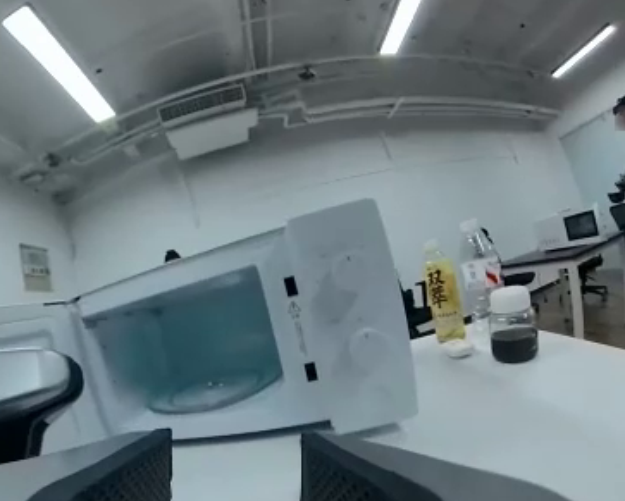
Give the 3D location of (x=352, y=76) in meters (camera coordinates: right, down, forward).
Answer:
(0.568, -2.099, 3.096)

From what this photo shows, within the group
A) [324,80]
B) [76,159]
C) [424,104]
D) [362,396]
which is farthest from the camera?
[424,104]

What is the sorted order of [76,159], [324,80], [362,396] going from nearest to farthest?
[362,396] < [76,159] < [324,80]

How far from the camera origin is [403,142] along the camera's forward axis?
3.605 meters

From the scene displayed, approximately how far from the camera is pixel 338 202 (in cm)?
327.4

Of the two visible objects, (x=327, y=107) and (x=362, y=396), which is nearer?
(x=362, y=396)

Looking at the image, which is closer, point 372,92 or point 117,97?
point 117,97

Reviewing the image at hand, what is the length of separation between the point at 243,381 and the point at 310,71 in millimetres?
2679

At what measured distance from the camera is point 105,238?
2.552 meters

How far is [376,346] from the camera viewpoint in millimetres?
255

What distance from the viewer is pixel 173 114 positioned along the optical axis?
218.8 centimetres

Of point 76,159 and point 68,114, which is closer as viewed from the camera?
point 68,114

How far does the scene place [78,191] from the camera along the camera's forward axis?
100.80 inches

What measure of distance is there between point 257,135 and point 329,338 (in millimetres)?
3394

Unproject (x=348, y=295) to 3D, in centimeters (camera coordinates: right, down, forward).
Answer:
(3.6, 4.3, 26.1)

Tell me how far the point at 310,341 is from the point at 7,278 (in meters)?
2.874

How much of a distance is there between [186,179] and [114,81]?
1.348m

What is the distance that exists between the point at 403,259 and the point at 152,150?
332.8 cm

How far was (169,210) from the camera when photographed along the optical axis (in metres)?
2.798

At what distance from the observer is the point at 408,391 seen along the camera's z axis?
25.4 centimetres

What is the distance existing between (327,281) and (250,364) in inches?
13.50

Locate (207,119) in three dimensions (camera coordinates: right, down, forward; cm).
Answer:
(-96.8, -136.3, 242.7)

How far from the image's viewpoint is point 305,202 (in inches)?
125.50
